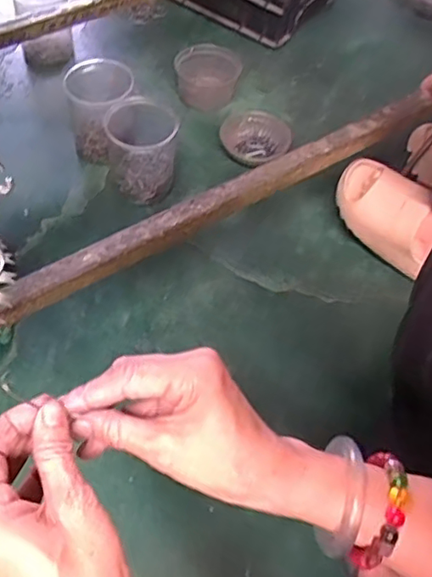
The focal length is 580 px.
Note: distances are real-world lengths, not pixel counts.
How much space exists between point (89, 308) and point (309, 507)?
0.525 meters

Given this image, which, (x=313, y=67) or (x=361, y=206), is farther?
(x=313, y=67)

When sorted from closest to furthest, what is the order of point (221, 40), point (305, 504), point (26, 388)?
point (305, 504) → point (26, 388) → point (221, 40)

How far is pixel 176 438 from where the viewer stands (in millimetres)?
313

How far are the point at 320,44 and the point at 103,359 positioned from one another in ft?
2.562

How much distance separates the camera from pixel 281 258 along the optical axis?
866mm

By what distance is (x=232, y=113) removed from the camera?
101.3 centimetres

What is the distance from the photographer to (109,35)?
1.080 metres

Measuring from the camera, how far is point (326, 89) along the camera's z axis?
1.115 meters

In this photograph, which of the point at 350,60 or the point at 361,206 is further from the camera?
the point at 350,60

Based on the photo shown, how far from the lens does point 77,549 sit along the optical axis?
26.5cm

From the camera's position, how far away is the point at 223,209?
0.711 meters

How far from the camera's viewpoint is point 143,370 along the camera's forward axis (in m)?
0.311

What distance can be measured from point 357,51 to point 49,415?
42.94 inches

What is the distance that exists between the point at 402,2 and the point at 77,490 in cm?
132.0

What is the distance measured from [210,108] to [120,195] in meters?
0.263

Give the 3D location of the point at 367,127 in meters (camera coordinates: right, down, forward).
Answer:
(0.207, -0.219, 0.798)

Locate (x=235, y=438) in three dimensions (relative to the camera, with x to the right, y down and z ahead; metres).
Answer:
(0.009, 0.077, 0.313)

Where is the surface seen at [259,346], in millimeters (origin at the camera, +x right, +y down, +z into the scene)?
(57, 77, 812)

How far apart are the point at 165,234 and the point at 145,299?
0.161 m

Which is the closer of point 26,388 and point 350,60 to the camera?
point 26,388

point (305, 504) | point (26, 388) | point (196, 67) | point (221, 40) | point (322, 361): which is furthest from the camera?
point (221, 40)

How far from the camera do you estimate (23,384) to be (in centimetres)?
72.0
